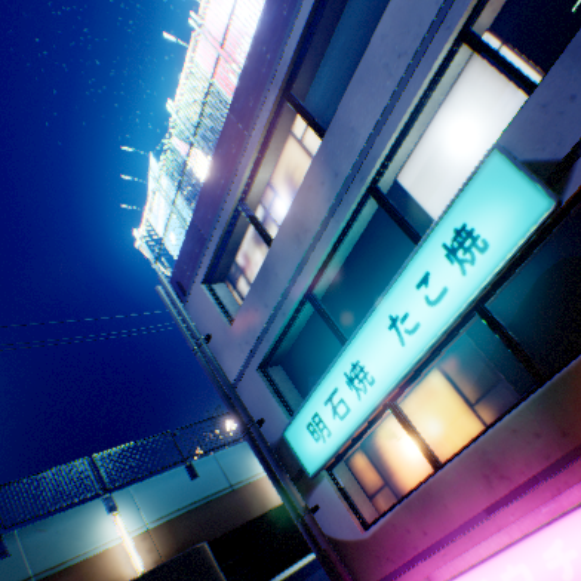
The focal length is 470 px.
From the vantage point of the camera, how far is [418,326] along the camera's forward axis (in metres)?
7.93

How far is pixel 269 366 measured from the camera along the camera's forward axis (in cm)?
1217

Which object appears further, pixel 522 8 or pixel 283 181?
pixel 283 181

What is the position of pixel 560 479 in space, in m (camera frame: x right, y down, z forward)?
(4.00, 2.80, 6.27)

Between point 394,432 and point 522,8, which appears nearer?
point 522,8

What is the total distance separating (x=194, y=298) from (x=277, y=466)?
527cm

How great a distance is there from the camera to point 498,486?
7051 mm

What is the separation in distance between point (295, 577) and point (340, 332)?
31.2 m

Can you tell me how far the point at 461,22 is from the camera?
7.13 m

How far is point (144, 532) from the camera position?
529 inches

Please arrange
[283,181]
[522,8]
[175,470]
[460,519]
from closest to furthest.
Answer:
[522,8]
[460,519]
[283,181]
[175,470]

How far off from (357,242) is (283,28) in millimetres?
4312

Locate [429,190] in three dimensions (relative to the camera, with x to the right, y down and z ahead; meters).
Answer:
(2.48, -1.74, 8.40)

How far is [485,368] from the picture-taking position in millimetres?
7763

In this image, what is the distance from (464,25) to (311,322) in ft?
21.1

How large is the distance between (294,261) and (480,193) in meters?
4.51

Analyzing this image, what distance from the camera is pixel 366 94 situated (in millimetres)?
8523

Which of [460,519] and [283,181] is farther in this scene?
[283,181]

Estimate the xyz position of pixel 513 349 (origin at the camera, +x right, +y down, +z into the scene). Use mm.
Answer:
(3440, 903, 6846)

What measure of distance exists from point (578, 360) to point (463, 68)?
4955 mm

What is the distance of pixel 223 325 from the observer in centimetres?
1284

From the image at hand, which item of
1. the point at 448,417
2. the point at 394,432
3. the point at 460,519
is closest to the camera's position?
the point at 460,519

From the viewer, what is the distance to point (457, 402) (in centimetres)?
825
